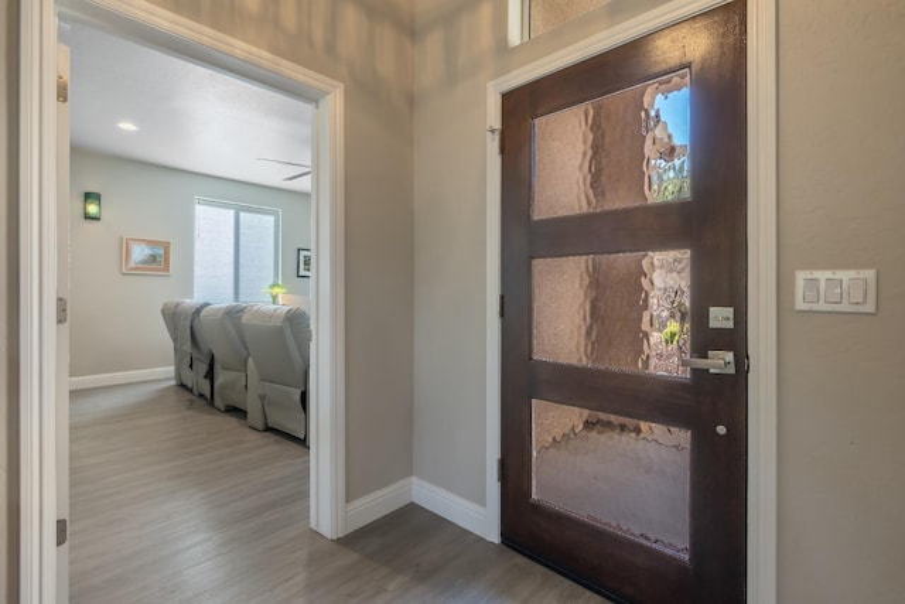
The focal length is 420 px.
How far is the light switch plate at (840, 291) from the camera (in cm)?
119.8
